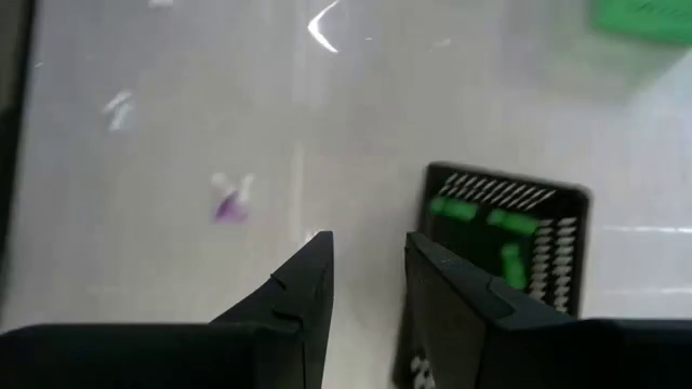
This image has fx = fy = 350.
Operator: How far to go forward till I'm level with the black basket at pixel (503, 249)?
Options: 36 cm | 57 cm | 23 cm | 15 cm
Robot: 15 cm
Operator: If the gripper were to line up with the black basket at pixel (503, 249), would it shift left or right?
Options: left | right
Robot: right
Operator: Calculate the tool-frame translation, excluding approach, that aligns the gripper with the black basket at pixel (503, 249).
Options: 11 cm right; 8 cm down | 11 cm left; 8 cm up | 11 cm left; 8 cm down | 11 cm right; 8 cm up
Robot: 11 cm right; 8 cm down
